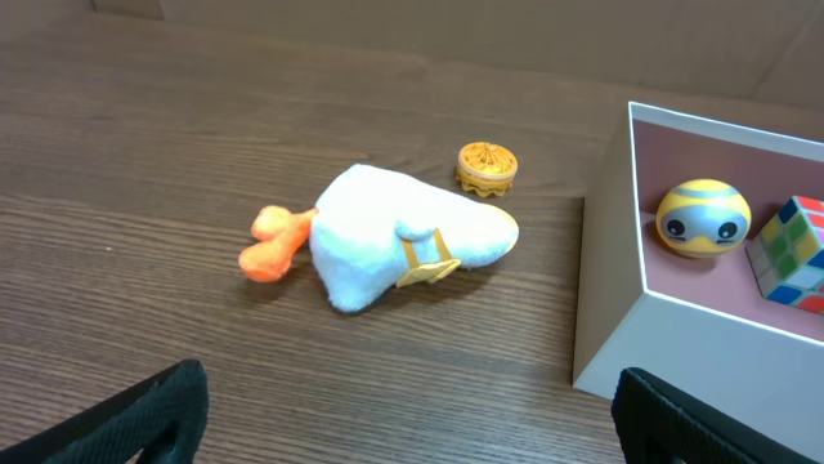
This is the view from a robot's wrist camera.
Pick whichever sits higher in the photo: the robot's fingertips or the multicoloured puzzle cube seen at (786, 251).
the multicoloured puzzle cube seen at (786, 251)
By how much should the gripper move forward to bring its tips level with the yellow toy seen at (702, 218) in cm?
around 19.4 cm
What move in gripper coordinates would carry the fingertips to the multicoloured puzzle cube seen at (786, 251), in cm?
right: 26.3 cm, then down: 6.8 cm, then forward: 18.6 cm
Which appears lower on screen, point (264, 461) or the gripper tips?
point (264, 461)
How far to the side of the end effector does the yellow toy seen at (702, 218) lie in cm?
right: 20.1 cm
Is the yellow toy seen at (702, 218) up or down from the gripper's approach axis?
down
